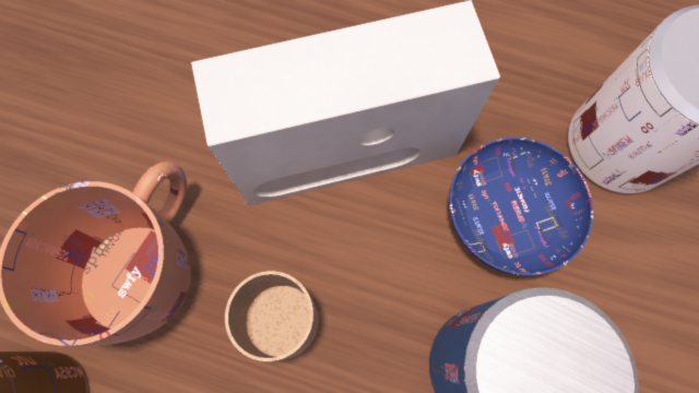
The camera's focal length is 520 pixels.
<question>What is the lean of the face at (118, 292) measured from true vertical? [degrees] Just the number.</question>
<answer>90</answer>
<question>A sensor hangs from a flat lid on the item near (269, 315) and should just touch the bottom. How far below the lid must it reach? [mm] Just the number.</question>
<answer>52</answer>
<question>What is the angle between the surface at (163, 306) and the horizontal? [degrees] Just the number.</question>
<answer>88</answer>
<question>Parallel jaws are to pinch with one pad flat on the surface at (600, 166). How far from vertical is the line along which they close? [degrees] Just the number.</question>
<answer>90</answer>
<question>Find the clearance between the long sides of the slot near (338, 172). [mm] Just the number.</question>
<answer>33</answer>
